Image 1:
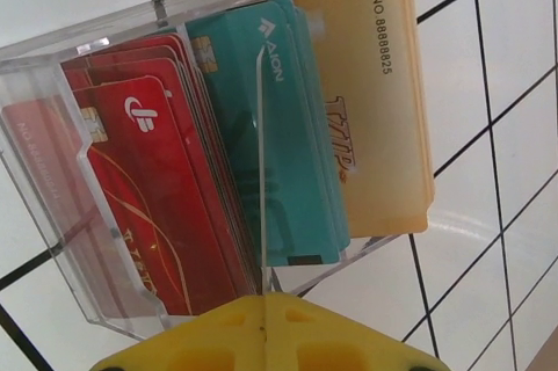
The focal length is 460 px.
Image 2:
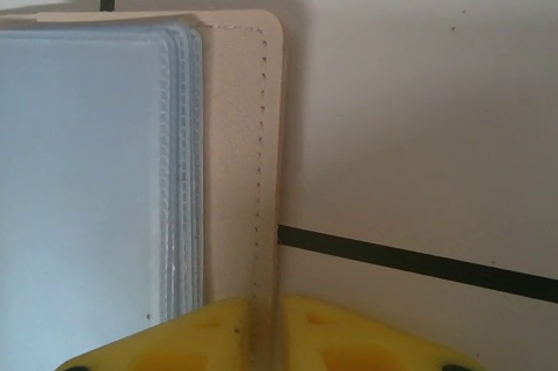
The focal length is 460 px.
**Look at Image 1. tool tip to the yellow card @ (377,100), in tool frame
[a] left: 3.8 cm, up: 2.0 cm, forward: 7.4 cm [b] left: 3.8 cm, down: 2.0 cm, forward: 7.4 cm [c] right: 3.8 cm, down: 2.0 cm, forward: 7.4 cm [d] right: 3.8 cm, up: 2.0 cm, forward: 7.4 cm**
[d] right: 3.8 cm, up: 2.0 cm, forward: 7.4 cm

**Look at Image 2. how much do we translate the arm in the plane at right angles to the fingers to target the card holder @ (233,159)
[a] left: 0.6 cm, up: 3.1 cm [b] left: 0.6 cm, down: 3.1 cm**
[a] left: 0.6 cm, up: 3.1 cm

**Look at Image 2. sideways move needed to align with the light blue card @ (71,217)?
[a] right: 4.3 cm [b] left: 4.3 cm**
[b] left: 4.3 cm

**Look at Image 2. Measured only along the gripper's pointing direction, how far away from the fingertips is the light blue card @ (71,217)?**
1.7 cm.

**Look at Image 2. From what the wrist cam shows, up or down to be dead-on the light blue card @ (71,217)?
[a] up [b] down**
[a] up

